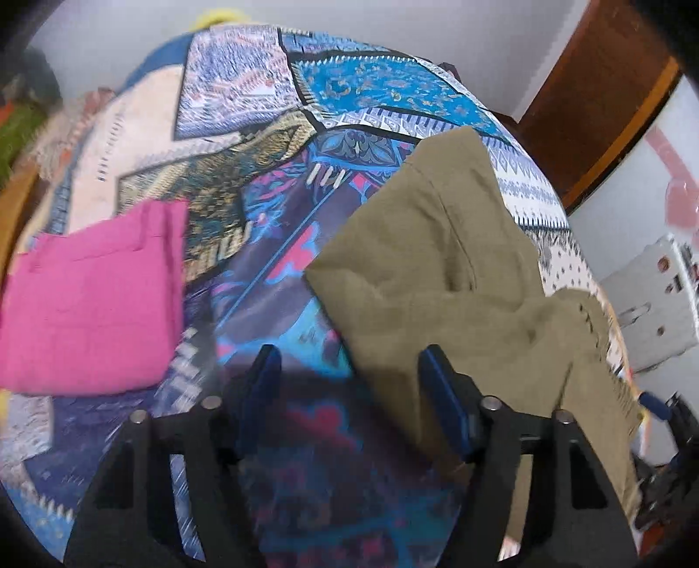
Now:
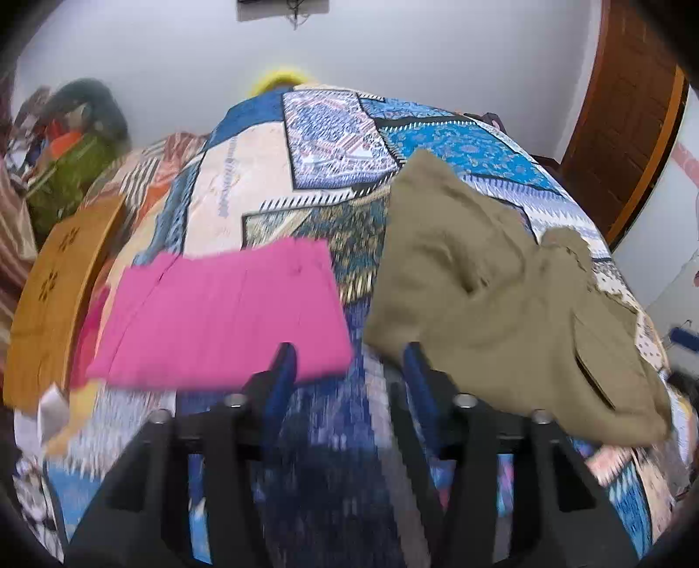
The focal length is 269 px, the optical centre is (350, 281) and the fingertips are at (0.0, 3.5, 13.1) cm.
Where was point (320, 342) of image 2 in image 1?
[145, 343]
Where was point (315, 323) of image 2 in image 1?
[143, 317]
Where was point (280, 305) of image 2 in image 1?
[115, 293]
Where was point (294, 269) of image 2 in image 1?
[136, 245]
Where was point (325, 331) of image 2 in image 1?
[151, 328]
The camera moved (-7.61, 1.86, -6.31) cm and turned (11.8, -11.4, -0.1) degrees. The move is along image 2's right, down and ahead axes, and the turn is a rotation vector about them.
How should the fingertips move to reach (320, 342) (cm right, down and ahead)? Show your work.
Match in image 1: (145, 343)
Lens distortion: too large to triangulate
Estimated depth: about 20.4 cm
Right of the camera = (x - centre x) * depth / focal length = (320 - 350) * 20.4 / 269 = -2.3 cm
Down from the camera = (y - centre y) * depth / focal length = (342 - 281) * 20.4 / 269 = 4.6 cm
From the fingertips = (right, down, depth) - fingertips = (-2.3, 4.6, 20.4) - (0.0, 3.5, 13.1) = (-2.3, 1.1, 7.3) cm
Would closing now pinch that exact spot? no
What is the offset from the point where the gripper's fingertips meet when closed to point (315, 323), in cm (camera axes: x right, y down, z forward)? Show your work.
Match in image 1: (143, 317)
Lens distortion: too large to triangulate
Estimated depth: about 21.5 cm
Right of the camera = (x - centre x) * depth / focal length = (315 - 350) * 21.5 / 269 = -2.8 cm
Down from the camera = (y - centre y) * depth / focal length = (323 - 281) * 21.5 / 269 = 3.4 cm
From the fingertips = (right, down, depth) - fingertips = (-2.8, 3.4, 21.5) - (0.0, 3.5, 13.1) = (-2.8, -0.1, 8.4) cm
Would closing now pinch that exact spot? no
